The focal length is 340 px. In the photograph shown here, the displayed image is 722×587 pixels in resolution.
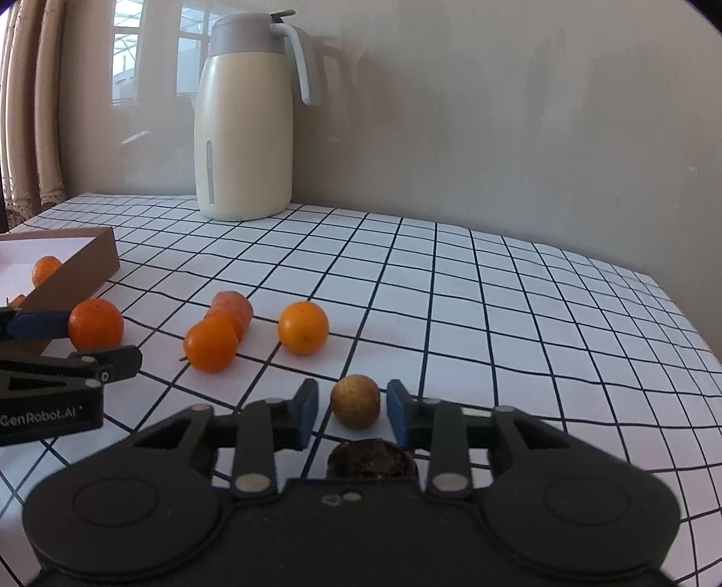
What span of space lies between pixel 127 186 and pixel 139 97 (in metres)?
0.189

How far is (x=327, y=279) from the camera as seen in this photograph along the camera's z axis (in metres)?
0.297

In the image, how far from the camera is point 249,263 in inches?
12.30

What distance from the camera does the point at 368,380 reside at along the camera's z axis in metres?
0.161

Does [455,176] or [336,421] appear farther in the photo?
[455,176]

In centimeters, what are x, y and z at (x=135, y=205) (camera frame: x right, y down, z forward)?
(-37.0, -17.2, 46.2)

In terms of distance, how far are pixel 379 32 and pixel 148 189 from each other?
0.500 metres

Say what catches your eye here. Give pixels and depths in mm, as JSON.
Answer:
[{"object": "counter", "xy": [518, 289], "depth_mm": 311}]

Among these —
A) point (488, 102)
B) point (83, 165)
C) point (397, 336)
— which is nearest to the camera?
point (397, 336)

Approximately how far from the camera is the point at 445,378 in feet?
0.668

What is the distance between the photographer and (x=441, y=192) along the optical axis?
1.444ft

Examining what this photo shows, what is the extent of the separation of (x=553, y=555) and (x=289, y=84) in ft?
1.526

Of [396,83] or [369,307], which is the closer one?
[369,307]

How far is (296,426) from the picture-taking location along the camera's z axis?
0.094m

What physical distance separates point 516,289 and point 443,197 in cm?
19.3

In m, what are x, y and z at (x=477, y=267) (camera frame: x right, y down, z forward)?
(0.131, -0.044, 0.342)

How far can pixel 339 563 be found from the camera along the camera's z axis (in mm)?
39

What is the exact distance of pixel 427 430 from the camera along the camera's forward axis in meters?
0.096
